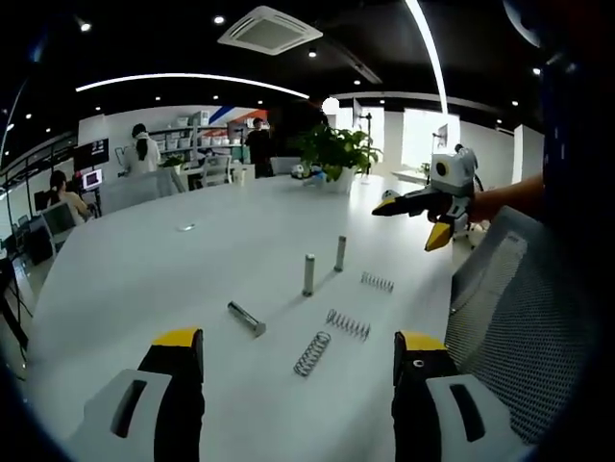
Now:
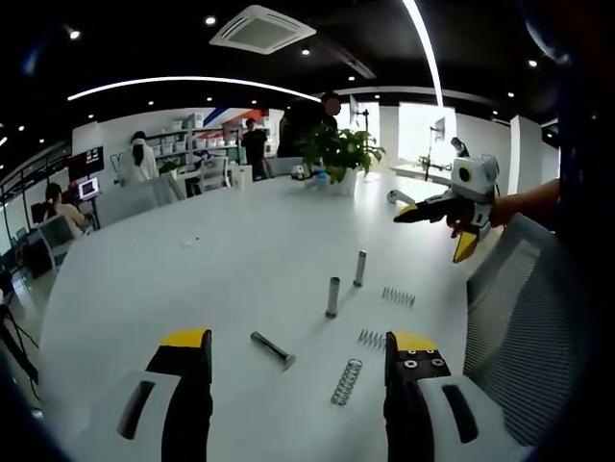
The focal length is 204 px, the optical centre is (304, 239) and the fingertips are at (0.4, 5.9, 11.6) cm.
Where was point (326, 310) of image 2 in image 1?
[303, 289]
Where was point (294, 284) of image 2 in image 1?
[277, 266]
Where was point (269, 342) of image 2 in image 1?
[244, 311]
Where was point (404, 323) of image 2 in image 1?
[380, 308]
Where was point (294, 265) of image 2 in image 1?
[280, 250]
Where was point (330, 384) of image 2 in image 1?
[294, 354]
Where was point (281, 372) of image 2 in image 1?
[251, 339]
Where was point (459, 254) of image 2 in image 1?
[431, 242]
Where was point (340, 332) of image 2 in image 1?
[314, 309]
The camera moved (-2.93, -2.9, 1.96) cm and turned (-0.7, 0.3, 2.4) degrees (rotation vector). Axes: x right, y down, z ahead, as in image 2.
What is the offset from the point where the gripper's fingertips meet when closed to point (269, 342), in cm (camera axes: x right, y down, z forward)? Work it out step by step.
Same point in image 1: (244, 311)
Lens distortion: too large to triangulate
Estimated depth ≈ 20.3 cm
Right of the camera ≈ -3.9 cm
Down from the camera ≈ 11.4 cm
Offset = (right, down, depth) - fingertips = (-3.9, 11.4, 20.3) - (0.4, 5.9, 11.6) = (-4.3, 5.5, 8.7) cm
Would closing now pinch that exact spot? no
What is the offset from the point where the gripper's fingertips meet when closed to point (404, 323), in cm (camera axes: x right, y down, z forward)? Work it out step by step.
Same point in image 1: (380, 308)
Lens distortion: too large to triangulate
Estimated depth ≈ 22.7 cm
Right of the camera ≈ 13.0 cm
Down from the camera ≈ 11.0 cm
Offset = (right, down, depth) - fingertips = (13.0, 11.0, 22.7) - (0.4, 5.9, 11.6) = (12.6, 5.1, 11.1) cm
Would closing now pinch that exact spot? no
